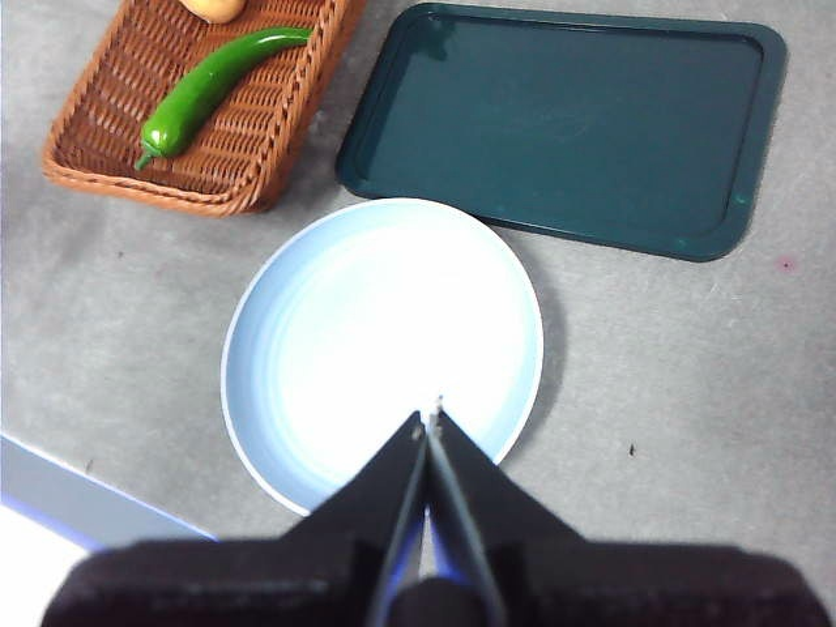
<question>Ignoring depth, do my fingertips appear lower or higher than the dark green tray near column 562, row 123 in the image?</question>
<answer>The fingertips are lower in the image.</answer>
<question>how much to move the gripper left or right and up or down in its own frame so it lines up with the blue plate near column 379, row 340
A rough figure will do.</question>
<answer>1 inch to the left, then 3 inches down.</answer>
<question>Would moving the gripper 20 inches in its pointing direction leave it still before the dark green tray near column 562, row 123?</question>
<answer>No.</answer>
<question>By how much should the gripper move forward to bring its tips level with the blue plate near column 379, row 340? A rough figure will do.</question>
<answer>Approximately 9 inches.</answer>
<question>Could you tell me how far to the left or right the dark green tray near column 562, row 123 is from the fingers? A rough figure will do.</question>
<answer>3 inches to the right.</answer>
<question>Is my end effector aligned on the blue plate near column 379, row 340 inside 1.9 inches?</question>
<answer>No.</answer>
